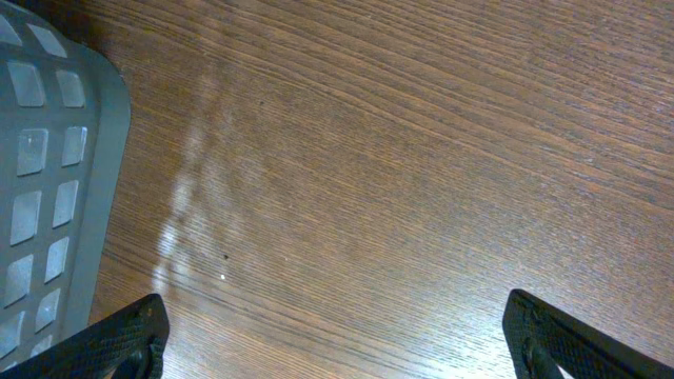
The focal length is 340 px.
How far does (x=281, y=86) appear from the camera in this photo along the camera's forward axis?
0.206 m

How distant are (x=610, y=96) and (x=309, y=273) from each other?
0.199m

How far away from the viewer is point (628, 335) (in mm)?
199

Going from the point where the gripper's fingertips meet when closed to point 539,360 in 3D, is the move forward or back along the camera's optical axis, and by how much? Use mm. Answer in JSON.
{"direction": "back", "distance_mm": 18}

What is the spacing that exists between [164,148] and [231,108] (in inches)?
2.21

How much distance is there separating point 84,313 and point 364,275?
0.219m

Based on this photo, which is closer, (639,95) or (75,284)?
(639,95)

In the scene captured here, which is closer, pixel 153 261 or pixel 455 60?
pixel 455 60

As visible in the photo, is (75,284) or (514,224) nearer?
(514,224)

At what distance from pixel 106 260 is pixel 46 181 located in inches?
4.29

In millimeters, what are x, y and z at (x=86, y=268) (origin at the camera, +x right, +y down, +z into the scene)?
(-180, 56, 242)

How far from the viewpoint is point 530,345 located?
0.265ft

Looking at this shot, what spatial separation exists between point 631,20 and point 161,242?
0.308 m

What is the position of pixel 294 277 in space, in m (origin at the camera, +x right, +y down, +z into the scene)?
(-0.030, 0.059, 0.231)

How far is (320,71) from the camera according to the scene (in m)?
0.200

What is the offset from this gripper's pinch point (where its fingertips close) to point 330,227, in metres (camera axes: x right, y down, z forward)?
(-0.004, -0.010, 0.123)

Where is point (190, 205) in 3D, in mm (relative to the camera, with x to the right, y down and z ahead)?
(-102, 11, 234)

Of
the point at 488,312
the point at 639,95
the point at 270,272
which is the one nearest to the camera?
the point at 639,95

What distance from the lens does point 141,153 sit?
0.232 meters

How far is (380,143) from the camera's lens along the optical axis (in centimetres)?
20.2

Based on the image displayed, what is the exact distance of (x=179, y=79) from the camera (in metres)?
0.217

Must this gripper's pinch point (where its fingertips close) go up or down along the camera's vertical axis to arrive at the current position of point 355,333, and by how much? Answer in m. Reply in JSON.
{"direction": "down", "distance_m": 0.063}

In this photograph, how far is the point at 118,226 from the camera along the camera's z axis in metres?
0.248

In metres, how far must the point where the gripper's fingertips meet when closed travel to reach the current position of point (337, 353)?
0.162

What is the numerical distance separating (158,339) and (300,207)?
133 mm

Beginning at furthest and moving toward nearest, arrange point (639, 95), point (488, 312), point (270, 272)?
point (270, 272), point (488, 312), point (639, 95)

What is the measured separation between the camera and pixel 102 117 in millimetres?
200
